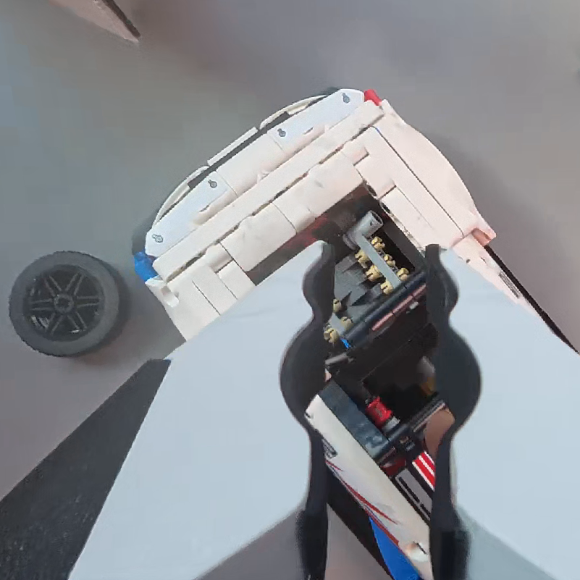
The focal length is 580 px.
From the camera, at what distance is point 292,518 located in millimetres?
70

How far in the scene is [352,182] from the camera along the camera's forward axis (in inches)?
8.58

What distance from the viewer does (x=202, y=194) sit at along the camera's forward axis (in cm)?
22.3

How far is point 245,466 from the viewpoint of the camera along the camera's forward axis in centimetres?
7.8

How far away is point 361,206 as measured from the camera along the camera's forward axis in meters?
0.224

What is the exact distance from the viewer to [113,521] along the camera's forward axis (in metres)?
0.073

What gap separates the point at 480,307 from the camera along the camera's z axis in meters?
0.105

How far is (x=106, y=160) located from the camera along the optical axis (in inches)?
10.71
